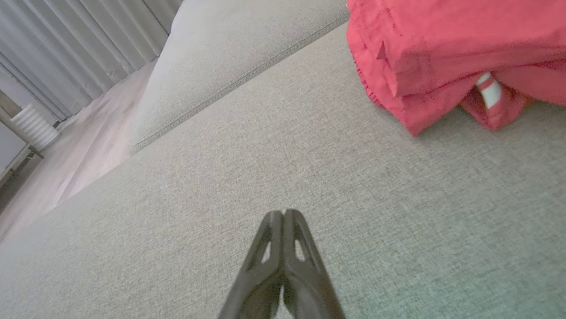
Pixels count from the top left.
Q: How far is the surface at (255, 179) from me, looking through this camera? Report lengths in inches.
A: approx. 9.1 in
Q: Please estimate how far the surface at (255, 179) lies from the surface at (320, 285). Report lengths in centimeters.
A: approx. 16.4 cm
